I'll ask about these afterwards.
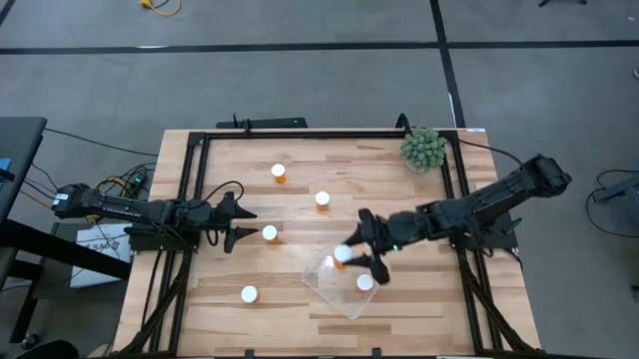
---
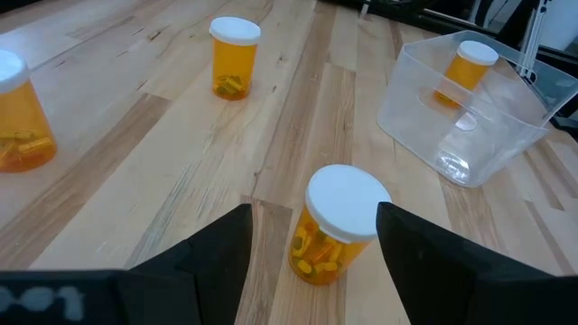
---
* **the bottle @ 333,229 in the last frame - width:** 4.0 centimeters.
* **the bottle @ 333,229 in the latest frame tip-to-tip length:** 7.8 centimeters.
